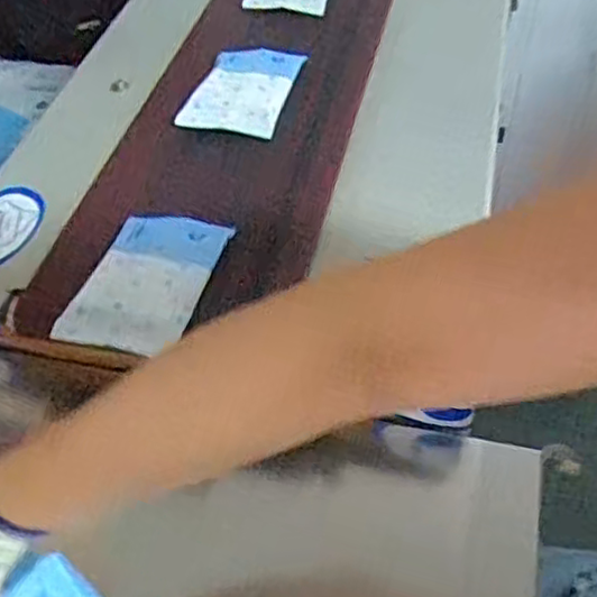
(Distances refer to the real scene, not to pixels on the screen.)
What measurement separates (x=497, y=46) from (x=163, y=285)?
1154 mm

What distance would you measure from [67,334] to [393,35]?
3.648 ft

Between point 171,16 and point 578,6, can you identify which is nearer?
point 171,16

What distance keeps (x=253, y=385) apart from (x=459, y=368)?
0.093m

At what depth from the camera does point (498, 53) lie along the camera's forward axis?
4.784ft

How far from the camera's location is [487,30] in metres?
1.437

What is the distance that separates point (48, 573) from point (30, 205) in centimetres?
31.7

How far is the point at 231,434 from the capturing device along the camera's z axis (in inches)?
13.58

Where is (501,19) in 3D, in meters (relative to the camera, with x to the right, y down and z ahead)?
(0.372, -0.513, 1.397)

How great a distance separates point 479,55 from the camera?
1.486 metres

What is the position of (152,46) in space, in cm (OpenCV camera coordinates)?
(-23.5, -40.2, 118.9)

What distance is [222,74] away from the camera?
0.705m

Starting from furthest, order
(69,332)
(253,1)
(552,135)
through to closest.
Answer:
(552,135), (253,1), (69,332)

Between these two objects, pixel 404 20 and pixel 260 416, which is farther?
pixel 404 20

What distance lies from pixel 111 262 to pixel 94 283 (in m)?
0.023

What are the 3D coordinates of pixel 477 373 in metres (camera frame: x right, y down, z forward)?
(0.071, 0.030, 0.293)

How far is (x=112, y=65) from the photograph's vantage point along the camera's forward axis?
1195mm

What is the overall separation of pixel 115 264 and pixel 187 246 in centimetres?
5.4

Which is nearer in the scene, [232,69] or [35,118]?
[232,69]

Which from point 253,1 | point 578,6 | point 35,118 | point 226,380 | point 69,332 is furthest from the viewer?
point 578,6

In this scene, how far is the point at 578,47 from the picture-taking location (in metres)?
1.431

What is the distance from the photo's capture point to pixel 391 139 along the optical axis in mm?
1514

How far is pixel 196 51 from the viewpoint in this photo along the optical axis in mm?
1068
